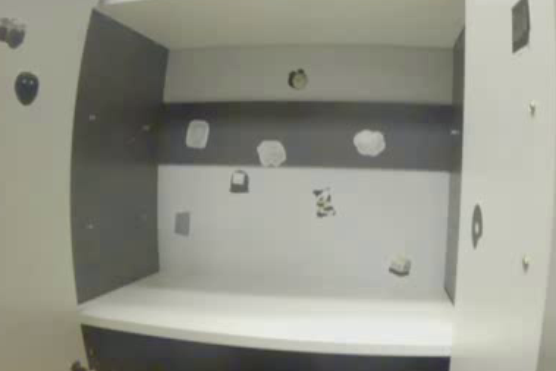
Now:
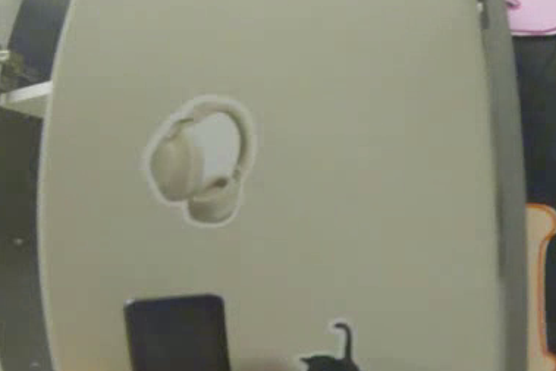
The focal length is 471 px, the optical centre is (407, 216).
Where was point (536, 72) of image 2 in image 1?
hidden
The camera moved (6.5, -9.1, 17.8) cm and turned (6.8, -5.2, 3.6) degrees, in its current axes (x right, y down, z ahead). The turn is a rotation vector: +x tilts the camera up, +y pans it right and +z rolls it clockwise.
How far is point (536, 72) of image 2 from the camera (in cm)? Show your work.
In image 1: hidden, so can't triangulate
Estimated depth ≈ 69.6 cm
